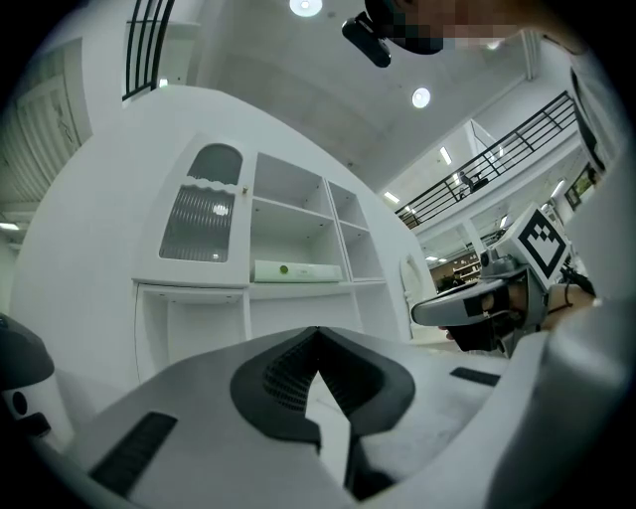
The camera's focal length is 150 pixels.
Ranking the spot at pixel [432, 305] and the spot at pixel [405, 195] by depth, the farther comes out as the spot at pixel [405, 195].
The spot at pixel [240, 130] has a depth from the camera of 1001 mm.
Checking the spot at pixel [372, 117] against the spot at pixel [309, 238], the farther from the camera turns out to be the spot at pixel [372, 117].
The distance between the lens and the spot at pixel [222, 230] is 386 mm.
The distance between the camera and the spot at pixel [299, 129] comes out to 3524 mm.
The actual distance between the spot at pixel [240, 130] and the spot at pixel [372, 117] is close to 4241 mm.
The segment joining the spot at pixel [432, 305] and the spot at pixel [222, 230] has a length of 486 mm.
